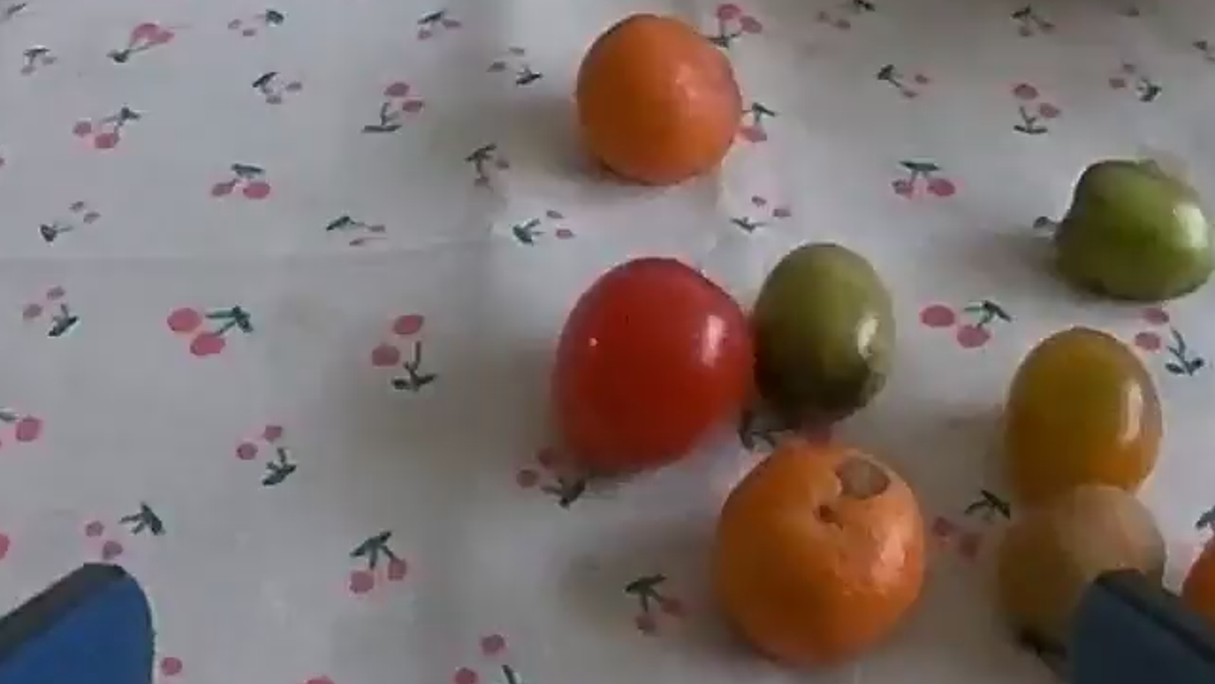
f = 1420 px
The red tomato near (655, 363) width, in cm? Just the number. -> 3.4
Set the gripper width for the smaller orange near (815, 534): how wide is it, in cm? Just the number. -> 3.4
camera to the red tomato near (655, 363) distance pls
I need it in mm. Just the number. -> 238
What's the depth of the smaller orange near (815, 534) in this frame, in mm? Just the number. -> 215
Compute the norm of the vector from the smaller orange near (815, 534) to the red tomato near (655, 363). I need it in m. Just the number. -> 0.042
